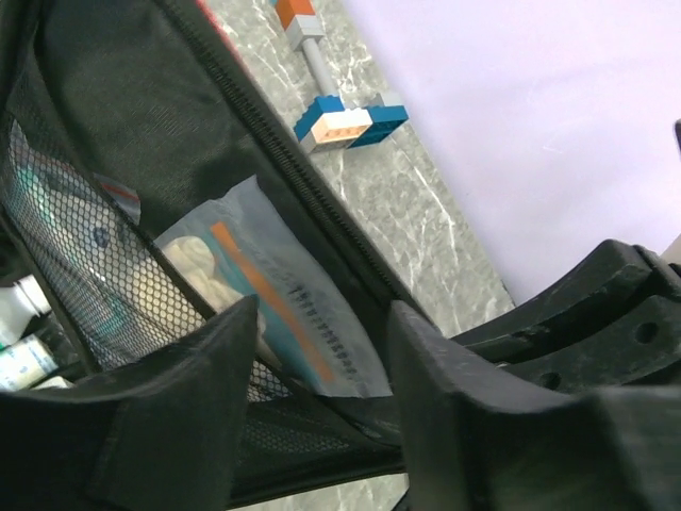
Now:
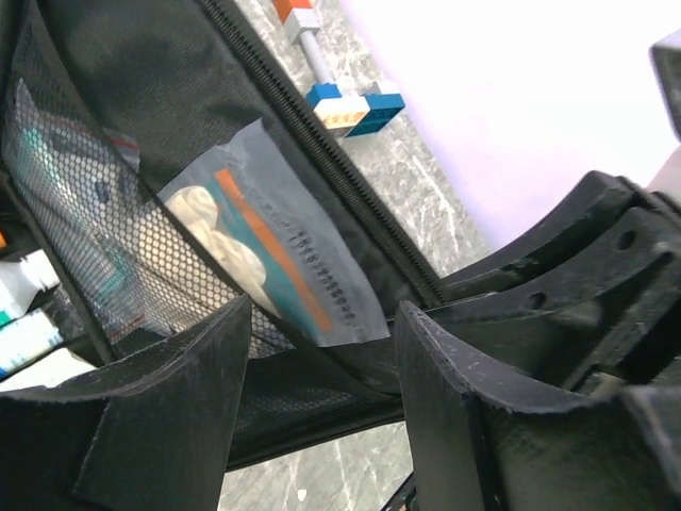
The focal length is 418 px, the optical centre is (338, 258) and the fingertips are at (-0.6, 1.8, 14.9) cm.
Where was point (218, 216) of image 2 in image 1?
[215, 267]
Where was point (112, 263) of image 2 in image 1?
[109, 308]
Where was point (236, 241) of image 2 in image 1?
[234, 291]
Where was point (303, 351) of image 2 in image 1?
[304, 400]
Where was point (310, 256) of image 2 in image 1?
[309, 310]
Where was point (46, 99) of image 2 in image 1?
[38, 142]
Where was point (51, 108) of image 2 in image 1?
[41, 148]
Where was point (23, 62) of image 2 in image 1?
[17, 105]
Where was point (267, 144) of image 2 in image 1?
[262, 202]
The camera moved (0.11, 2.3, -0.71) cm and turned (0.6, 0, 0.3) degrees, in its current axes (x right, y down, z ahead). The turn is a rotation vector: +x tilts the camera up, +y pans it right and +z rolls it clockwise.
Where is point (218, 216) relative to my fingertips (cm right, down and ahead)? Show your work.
Match in image 1: (215, 267)
Lens distortion: small
With the camera's turn undone = (215, 267) rotated by (-0.6, 0, -0.3) degrees = (215, 272)
Shift in y = 272 - 216 = 56 px
Pixels from centre = 272 - 258 = 14 px
Depth = (focal length * move down - pixels from centre * move ahead) / shift = (418 * 2.3 - 14 * (-0.71)) / 56 = (961.4 - (-9.94)) / 56 = 971.34 / 56 = 17.3 cm
Right of the camera = (x - centre x) * depth / focal length = (218 - 338) * 17.3 / 418 = -5.0 cm
Down from the camera = (y - centre y) * depth / focal length = (216 - 258) * 17.3 / 418 = -1.7 cm
From the fingertips = (right, down, depth) - fingertips = (-5.0, -1.7, 17.3) - (-0.6, 1.8, 14.9) = (-4.4, -3.5, 2.4) cm
If I closed now, would that point be between the fingertips? no
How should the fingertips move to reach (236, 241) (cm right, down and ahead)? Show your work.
Match in image 1: (234, 291)
Lens distortion: small
With the camera's turn undone = (234, 291) rotated by (-0.6, 0, -0.3) degrees = (234, 296)
Shift in y = 296 - 241 = 55 px
Pixels from centre = 296 - 258 = 38 px
Depth = (focal length * move down - pixels from centre * move ahead) / shift = (418 * 2.3 - 38 * (-0.71)) / 55 = (961.4 - (-26.98)) / 55 = 988.38 / 55 = 18.0 cm
Right of the camera = (x - centre x) * depth / focal length = (236 - 338) * 18.0 / 418 = -4.4 cm
Down from the camera = (y - centre y) * depth / focal length = (241 - 258) * 18.0 / 418 = -0.7 cm
From the fingertips = (right, down, depth) - fingertips = (-4.4, -0.7, 18.0) - (-0.6, 1.8, 14.9) = (-3.8, -2.5, 3.1) cm
If I closed now, would that point be between the fingertips? no
